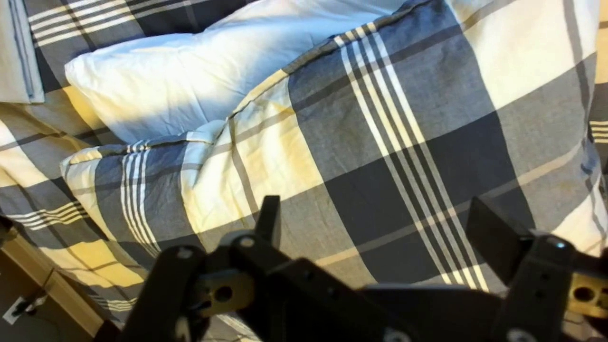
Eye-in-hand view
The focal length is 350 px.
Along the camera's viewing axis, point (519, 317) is 7.4 cm out.
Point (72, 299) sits 203.2 cm from the camera.
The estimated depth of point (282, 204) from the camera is 34.5 cm.
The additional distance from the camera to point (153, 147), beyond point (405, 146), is 12.1 cm.
